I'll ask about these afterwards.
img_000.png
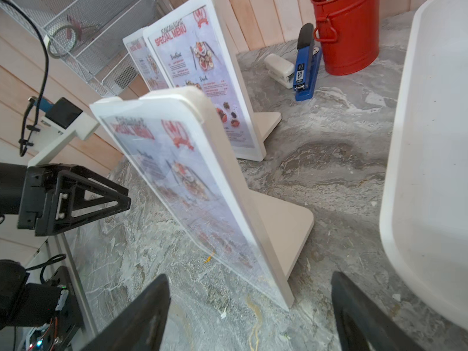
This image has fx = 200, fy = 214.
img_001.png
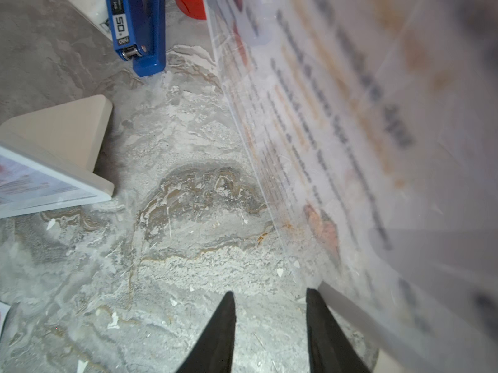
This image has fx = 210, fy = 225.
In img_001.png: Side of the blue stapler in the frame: left.
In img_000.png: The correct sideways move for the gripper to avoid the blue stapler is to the left.
